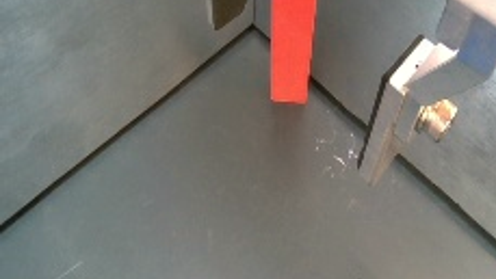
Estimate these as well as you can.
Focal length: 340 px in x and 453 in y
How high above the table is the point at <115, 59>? Its height is 4.4 centimeters.
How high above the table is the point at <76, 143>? Its height is 1.7 centimeters.
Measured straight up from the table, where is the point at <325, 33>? It's 3.7 centimeters up.
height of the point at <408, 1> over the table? It's 8.0 centimeters up.
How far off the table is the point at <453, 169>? Its height is 2.3 centimeters.
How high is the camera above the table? It's 28.0 centimeters up.
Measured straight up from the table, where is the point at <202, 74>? Its height is 0.0 centimeters.
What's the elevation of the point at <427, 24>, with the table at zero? Its height is 7.6 centimeters.
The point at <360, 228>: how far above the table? It's 0.0 centimeters up.
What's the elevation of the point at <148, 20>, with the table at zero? It's 5.3 centimeters up.
